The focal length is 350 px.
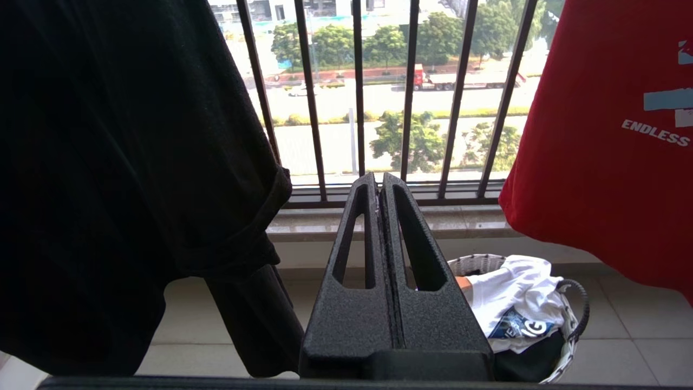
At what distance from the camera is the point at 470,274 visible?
88.9 cm

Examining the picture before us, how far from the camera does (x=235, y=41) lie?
1.245 meters

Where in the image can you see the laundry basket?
(568,319)
